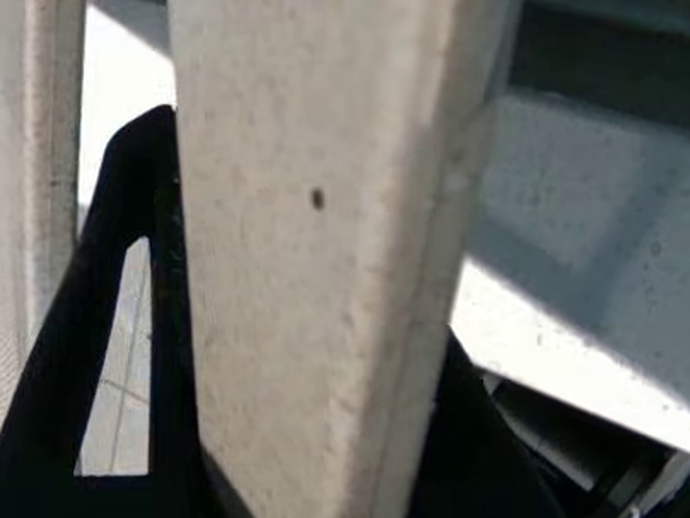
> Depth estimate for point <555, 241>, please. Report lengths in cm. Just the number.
39
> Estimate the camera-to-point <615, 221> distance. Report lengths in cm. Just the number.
38
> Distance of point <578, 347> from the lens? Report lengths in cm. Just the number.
40
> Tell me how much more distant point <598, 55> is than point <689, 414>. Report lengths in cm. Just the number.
9
